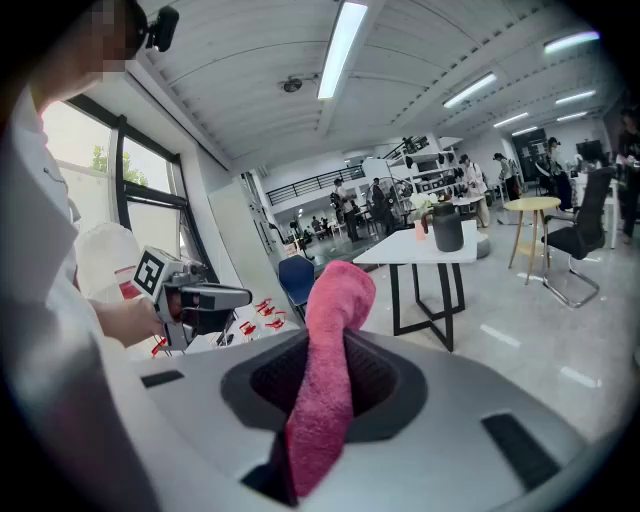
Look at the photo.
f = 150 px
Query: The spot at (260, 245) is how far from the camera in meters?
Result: 1.61 m
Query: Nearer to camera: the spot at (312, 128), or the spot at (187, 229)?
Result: the spot at (187, 229)
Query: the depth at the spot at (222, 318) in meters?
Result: 0.20 m
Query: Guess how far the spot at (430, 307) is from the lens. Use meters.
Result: 1.24 m
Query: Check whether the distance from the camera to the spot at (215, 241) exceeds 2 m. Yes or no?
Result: no
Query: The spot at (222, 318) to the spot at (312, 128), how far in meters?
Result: 3.43 m
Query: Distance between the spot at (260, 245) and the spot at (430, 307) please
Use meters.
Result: 1.88 m
